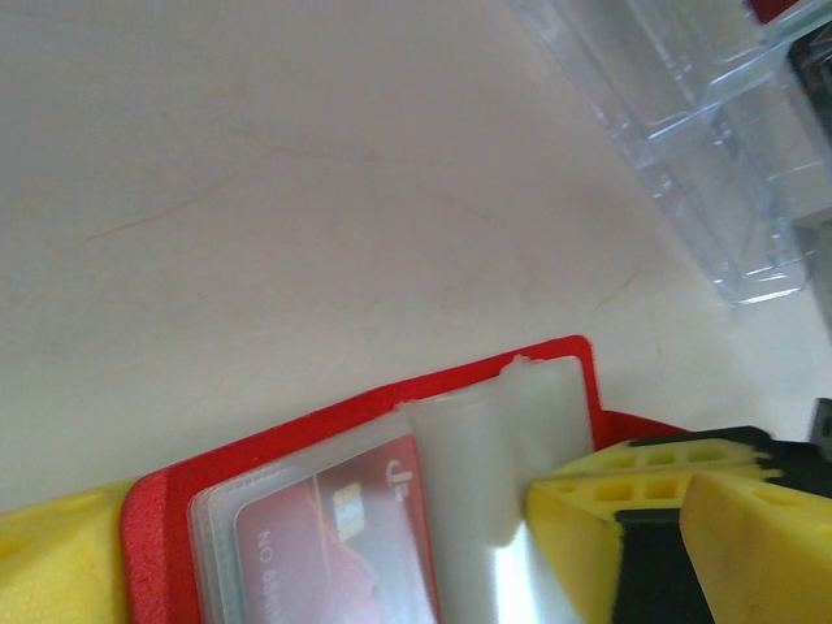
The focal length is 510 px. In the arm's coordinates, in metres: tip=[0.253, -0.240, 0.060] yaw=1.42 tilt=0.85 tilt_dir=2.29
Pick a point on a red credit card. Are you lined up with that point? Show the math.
Red credit card: at (333, 551)
Going straight down, the gripper lands at: (345, 480)
Offset right in the picture ≈ -0.003 m
Offset up in the picture ≈ -0.016 m
Picture right, in the arm's axes = (cos(yaw), sin(yaw)) = (cos(1.42), sin(1.42)) = (0.150, 0.989)
Picture up, in the arm's axes = (-sin(yaw), cos(yaw)) = (-0.989, 0.150)
Move = offset right × picture right + offset up × picture up = -0.003 × (0.150, 0.989) + (-0.016) × (-0.989, 0.150) = (0.015, -0.005) m
Goal = tip + move = (0.253, -0.240) + (0.015, -0.005) = (0.268, -0.245) m
Distance to move = √(0.015² + (-0.005)²) = 0.016 m
Lined up (within 0.02 m)? 0.016 < 0.02, so yes
